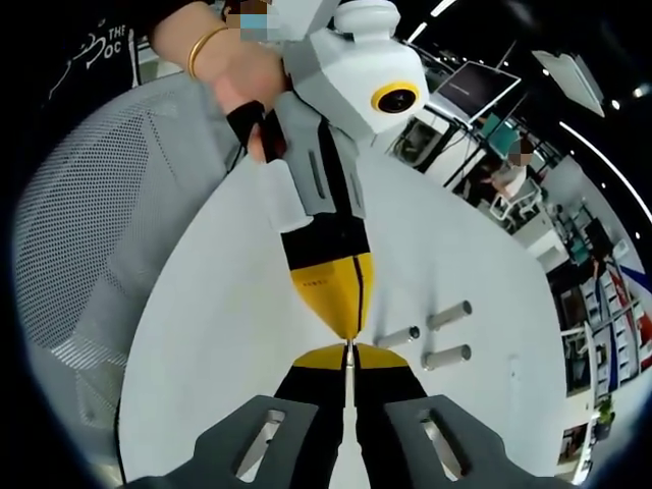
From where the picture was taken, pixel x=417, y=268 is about thirty-one centimetres away.
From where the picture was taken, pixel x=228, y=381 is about fifteen centimetres away.
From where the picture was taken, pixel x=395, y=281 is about twenty-eight centimetres away.
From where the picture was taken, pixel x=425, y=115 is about one hundred fifty-one centimetres away.
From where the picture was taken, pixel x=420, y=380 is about twenty-one centimetres away.
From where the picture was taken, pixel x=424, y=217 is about forty centimetres away.
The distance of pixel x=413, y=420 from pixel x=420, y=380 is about twenty-two centimetres.
